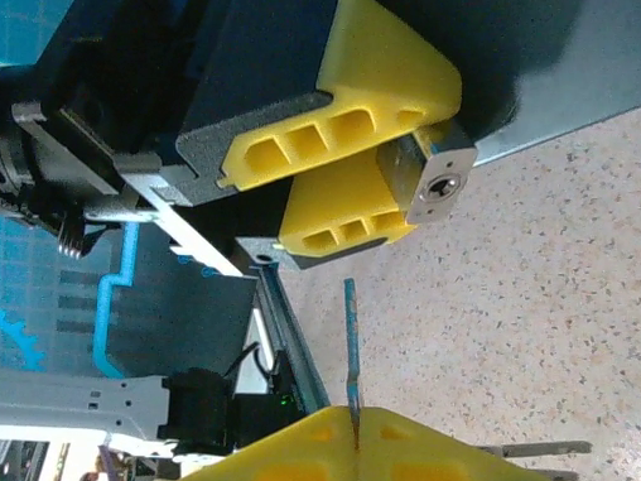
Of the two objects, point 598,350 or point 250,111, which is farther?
point 598,350

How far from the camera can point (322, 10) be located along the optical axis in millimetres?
121

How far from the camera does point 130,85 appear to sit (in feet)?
0.43

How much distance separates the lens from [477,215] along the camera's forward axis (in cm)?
28.8

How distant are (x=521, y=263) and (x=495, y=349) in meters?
0.05

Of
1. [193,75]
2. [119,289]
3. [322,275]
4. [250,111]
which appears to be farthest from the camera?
[119,289]

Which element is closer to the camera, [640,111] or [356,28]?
[356,28]

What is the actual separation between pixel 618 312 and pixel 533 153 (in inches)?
3.79

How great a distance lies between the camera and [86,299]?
2.551 ft

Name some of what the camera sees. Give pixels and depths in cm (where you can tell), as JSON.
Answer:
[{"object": "dark blue swirl-patterned box", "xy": [576, 18], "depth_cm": 10.8}, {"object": "key", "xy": [352, 357]}, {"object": "padlock", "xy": [435, 190], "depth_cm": 13.5}]

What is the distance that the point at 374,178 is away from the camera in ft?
0.50

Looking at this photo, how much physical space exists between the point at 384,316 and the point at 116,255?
52.0 cm

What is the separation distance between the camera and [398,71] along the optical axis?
0.12 m

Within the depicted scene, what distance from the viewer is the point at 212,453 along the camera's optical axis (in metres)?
0.49

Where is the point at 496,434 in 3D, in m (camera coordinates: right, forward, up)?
(0.091, 0.247, -0.100)

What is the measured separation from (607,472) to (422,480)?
0.16 metres

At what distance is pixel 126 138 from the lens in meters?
0.13

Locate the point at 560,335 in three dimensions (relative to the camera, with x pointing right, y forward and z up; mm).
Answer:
(109, 217, -43)
